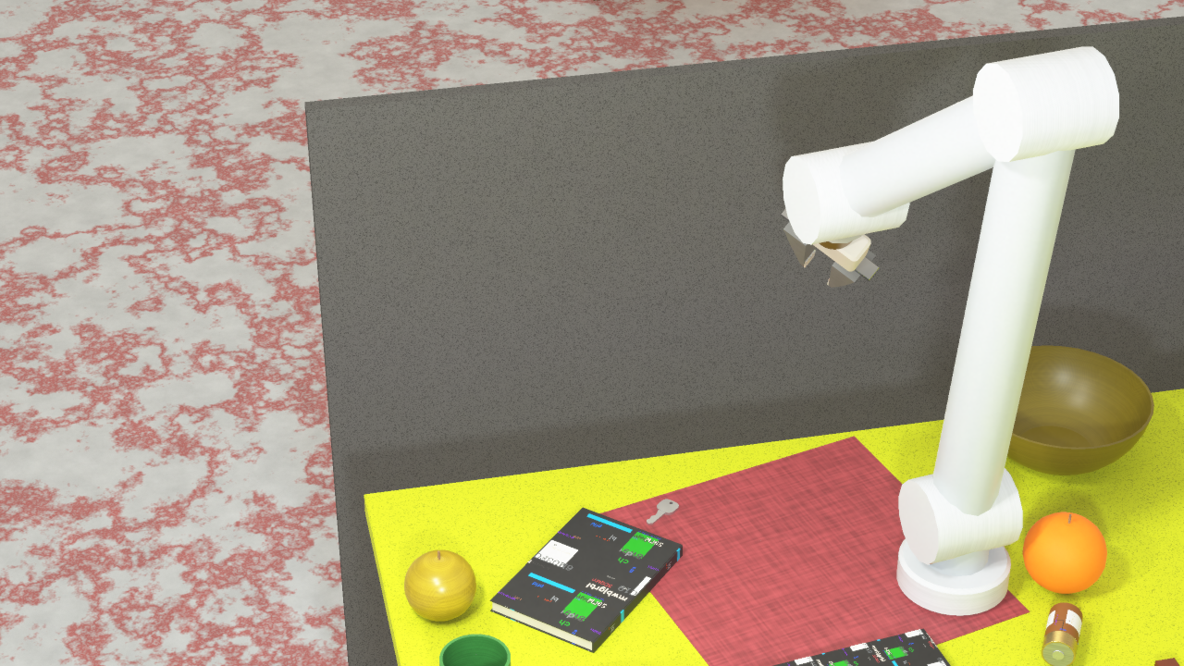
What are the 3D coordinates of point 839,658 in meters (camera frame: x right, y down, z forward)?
(0.239, 0.315, 2.188)

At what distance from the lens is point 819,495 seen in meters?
2.431

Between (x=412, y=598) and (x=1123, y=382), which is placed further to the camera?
(x=1123, y=382)

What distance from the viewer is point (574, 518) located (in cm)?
237.4

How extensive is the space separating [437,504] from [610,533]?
0.644 feet

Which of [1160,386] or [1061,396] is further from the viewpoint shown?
[1160,386]

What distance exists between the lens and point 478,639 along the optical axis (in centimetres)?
210.3

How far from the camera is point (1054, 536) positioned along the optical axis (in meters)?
2.259

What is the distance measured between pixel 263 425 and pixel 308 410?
0.090 meters

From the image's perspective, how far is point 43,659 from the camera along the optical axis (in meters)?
3.558

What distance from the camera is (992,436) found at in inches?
84.64

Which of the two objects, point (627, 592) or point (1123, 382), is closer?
point (627, 592)

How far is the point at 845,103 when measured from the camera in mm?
2618

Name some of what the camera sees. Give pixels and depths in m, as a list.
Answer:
- bowl [1077, 412]: 2.537 m
- book [586, 579]: 2.291 m

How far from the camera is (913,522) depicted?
7.406 ft

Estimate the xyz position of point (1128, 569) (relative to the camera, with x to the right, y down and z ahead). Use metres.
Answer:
(0.553, 0.243, 2.329)

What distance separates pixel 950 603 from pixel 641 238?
2.074ft

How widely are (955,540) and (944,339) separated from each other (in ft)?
2.157
